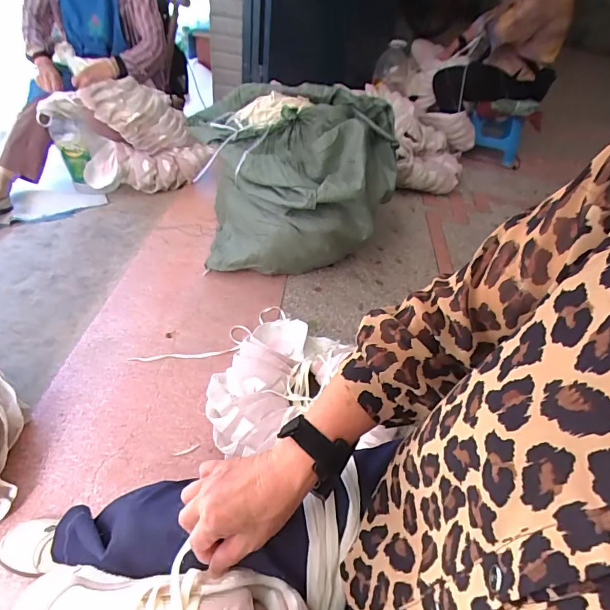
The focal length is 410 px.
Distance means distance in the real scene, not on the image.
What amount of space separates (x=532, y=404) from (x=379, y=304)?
1.210 m

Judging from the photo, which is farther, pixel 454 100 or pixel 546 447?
pixel 454 100

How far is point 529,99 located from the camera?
6.990ft

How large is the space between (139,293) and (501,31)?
1990 millimetres

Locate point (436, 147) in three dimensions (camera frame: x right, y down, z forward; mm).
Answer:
(660, -789, 2052)

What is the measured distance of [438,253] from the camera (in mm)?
1698

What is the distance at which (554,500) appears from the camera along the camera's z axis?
0.589ft

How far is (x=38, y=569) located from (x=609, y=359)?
0.865 metres

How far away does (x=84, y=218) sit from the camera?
1.539 meters

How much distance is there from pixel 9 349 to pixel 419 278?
130.9cm

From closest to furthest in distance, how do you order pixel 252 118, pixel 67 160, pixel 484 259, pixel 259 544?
1. pixel 484 259
2. pixel 259 544
3. pixel 252 118
4. pixel 67 160

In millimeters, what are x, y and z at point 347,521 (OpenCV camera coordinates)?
(41, 209, 395)

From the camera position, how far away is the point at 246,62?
1.976m

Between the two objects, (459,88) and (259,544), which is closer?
(259,544)

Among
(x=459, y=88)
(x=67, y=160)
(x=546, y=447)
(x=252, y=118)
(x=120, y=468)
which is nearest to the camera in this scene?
(x=546, y=447)

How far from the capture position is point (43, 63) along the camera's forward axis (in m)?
1.472

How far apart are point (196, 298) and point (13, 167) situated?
880 millimetres

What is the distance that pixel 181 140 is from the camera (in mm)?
1610

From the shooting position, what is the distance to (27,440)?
2.897 feet

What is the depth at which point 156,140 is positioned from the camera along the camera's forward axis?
1578 mm

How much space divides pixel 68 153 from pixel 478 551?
1788mm

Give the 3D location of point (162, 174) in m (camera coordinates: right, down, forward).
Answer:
(-0.573, -0.526, 1.642)
